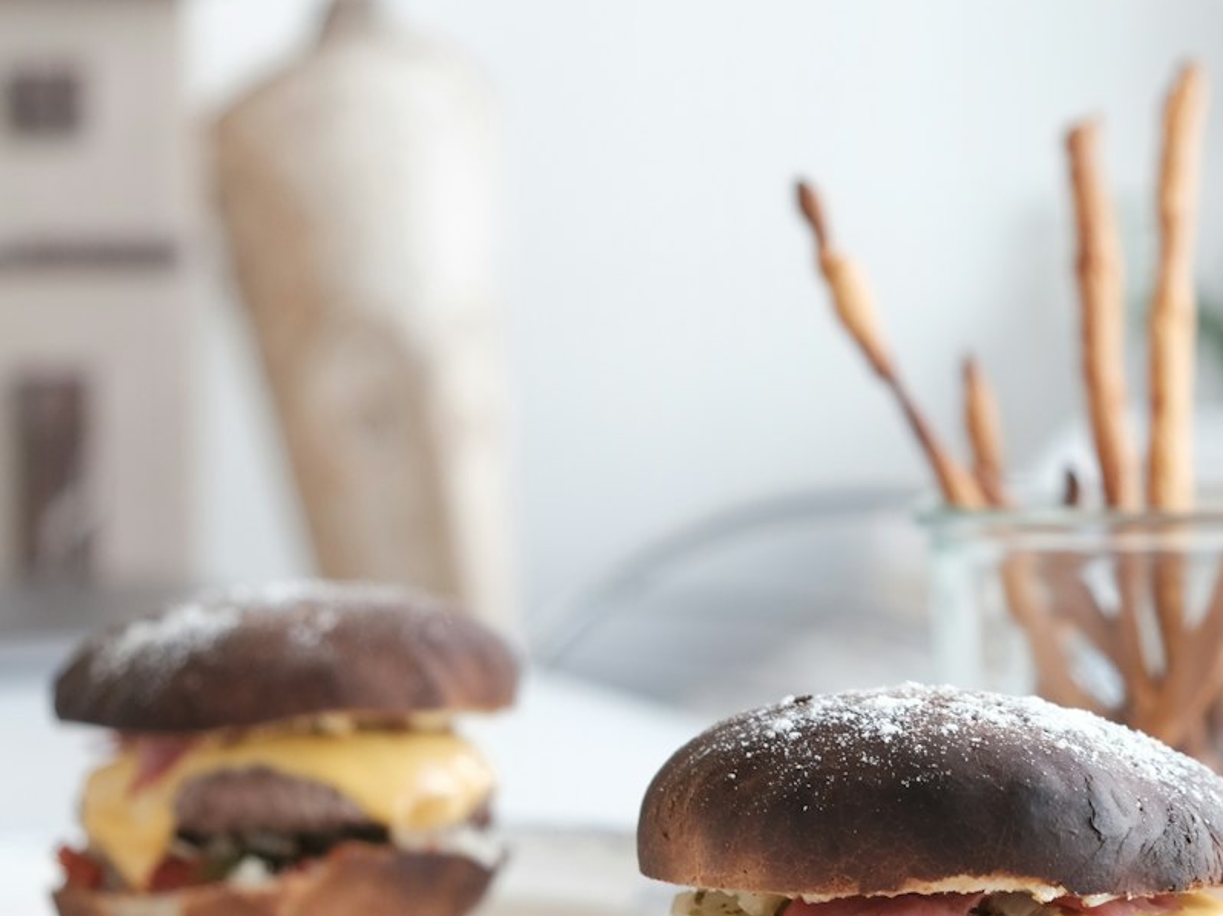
[request] I'd like to know the width of the breadstick @ column 1176, row 296. Write numbers in words.
[reply] one centimetre
[request] Please tell me whether the sesame-free bun crust @ column 941, row 800 or the breadstick @ column 1176, row 296 is farther from the camera.
[reply] the breadstick
[request] Find the real distance, not the image one, between the breadstick @ column 1176, row 296 and the sesame-free bun crust @ column 941, row 800. Write numbers in words.
[reply] thirty centimetres
